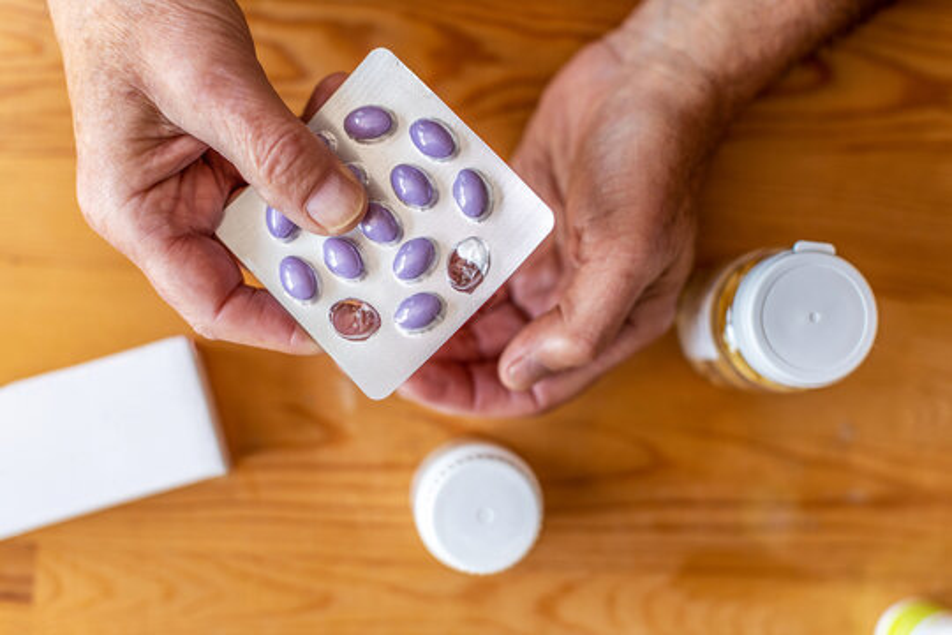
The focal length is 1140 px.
[request] Say which is more distant from the camera: the spot at (x=466, y=16) or the pill bottle at pixel (x=778, y=320). Answer in a sentence.
[reply] Between the spot at (x=466, y=16) and the pill bottle at pixel (x=778, y=320), the more distant from the lens is the spot at (x=466, y=16).
[request] What is the direct line distance between the spot at (x=166, y=157) and the pill bottle at pixel (x=778, y=320)? Answer in a sentence.
[reply] The estimated distance from the pill bottle at pixel (x=778, y=320) to the spot at (x=166, y=157) is 21.3cm.
[request] Work out whether the spot at (x=378, y=164) or the spot at (x=519, y=25) is the more distant one. Answer in a sentence.
[reply] In terms of distance to the camera, between the spot at (x=378, y=164) and the spot at (x=519, y=25) the larger belongs to the spot at (x=519, y=25).
